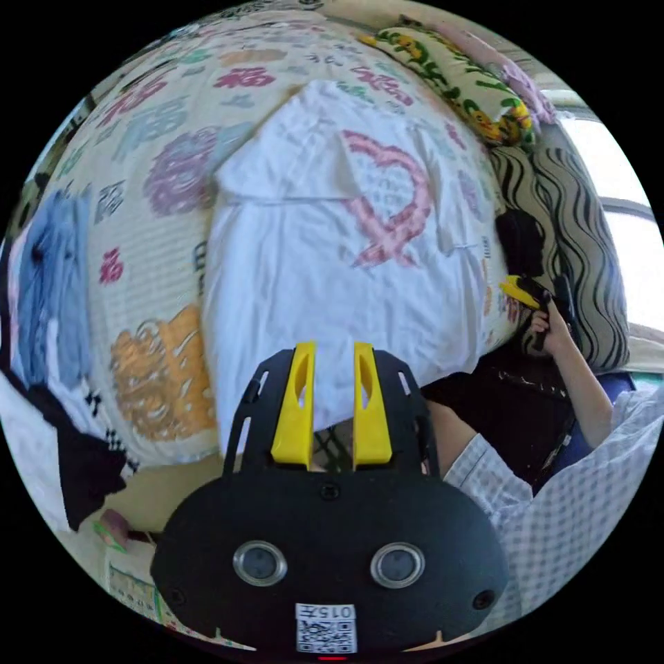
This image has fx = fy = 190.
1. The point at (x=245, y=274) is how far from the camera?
Roughly 285 mm.
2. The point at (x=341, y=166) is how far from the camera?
Roughly 314 mm.
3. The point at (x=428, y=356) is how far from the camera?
Roughly 485 mm.
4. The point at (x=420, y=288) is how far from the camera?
Roughly 437 mm.
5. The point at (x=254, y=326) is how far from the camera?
Roughly 302 mm.
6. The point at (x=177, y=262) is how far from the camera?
Roughly 236 mm.
